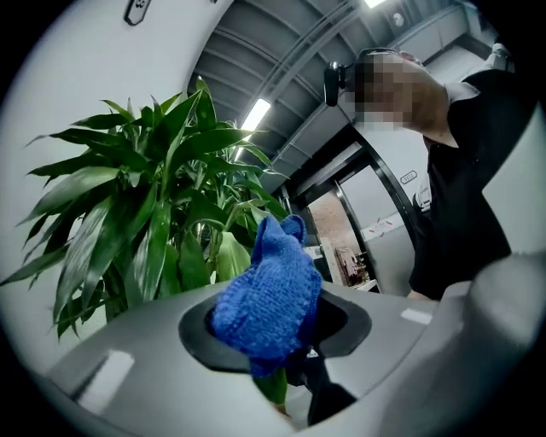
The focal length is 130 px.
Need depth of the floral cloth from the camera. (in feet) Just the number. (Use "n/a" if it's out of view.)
n/a
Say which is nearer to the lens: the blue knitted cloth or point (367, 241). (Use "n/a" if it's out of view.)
blue knitted cloth
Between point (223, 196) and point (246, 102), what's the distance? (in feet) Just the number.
6.6
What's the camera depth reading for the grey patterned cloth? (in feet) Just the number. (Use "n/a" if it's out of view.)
n/a
